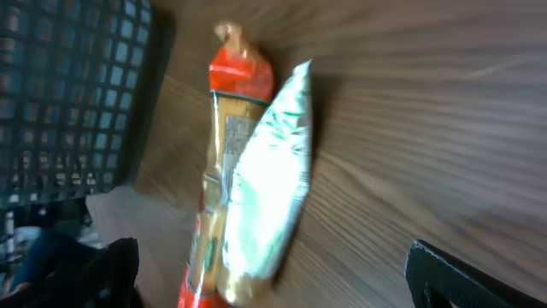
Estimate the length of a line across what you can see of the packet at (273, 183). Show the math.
Real span ≈ 7.0 cm
Opposite edges: (233, 176), (308, 190)
Apparent span = √((308 - 233)² + (190 - 176)²) = 76 px
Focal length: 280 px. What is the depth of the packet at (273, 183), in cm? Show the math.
Depth = focal length × real span / apparent span = 280 × 7.0 / 76 = 25.8 cm
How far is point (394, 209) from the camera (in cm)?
20.3
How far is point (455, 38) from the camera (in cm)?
18.6
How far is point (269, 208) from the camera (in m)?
0.259
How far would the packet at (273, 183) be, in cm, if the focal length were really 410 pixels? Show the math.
Depth = focal length × real span / apparent span = 410 × 7.0 / 76 = 37.8 cm
